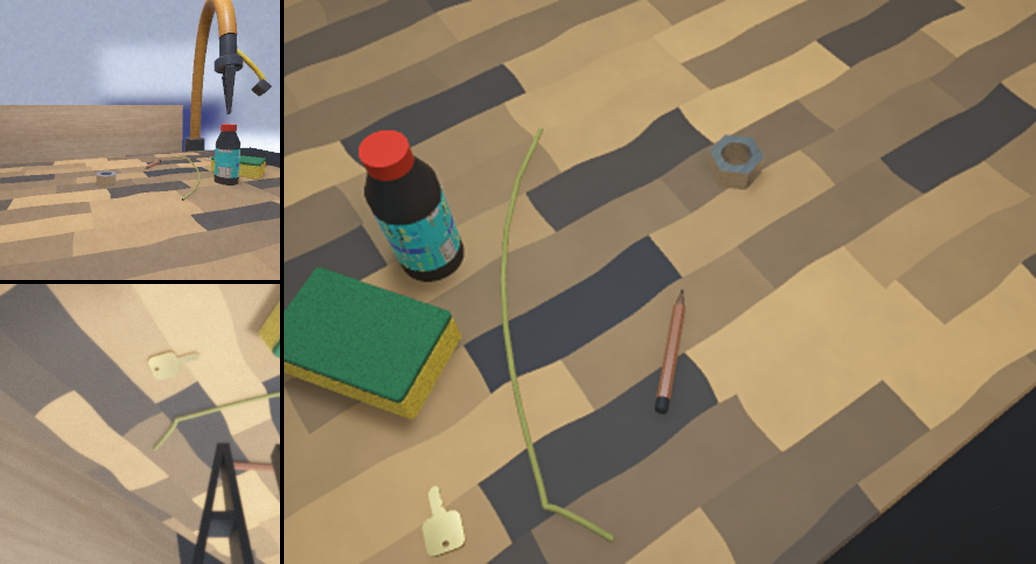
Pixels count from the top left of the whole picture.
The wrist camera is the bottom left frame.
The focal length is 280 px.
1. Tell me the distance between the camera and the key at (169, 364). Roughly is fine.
9 inches
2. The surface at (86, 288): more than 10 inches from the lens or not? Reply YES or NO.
NO
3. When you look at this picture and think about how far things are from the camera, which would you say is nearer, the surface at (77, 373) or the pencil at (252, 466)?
the surface at (77, 373)
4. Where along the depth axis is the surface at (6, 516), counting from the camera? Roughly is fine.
21 inches
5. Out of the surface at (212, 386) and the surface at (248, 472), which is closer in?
the surface at (212, 386)
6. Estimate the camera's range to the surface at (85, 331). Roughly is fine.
8 inches
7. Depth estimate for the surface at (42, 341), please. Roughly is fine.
8 inches
